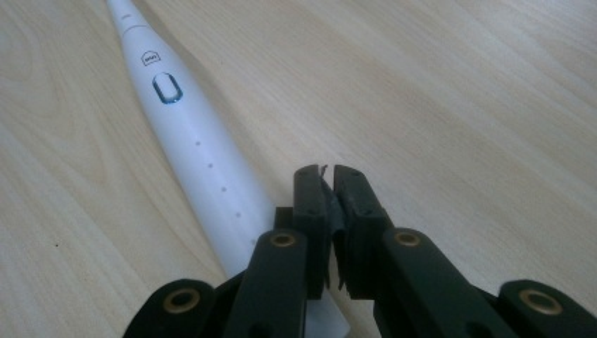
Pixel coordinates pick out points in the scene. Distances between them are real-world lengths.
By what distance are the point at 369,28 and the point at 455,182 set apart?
8.6cm

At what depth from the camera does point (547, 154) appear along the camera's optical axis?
12.7cm

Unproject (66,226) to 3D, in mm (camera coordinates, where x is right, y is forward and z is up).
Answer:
(-96, 127, -24)

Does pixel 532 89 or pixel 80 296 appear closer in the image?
pixel 80 296

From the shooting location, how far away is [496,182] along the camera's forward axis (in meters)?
0.12

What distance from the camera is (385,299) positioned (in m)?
0.07

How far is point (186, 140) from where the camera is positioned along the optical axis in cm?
12.2

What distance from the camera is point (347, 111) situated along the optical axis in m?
0.14

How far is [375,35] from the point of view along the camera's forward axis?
0.500ft

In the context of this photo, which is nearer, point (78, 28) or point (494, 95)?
point (494, 95)

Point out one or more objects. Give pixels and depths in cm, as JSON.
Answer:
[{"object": "handle", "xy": [186, 130], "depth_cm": 12.4}]

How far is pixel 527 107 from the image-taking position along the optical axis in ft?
0.44

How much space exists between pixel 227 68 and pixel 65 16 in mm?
101

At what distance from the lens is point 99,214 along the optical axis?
0.419 feet

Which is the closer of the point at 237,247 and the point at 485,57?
the point at 237,247

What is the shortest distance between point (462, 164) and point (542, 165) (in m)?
0.03

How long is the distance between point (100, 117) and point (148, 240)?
2.59 inches

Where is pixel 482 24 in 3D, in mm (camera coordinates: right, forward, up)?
(92, 152, 72)
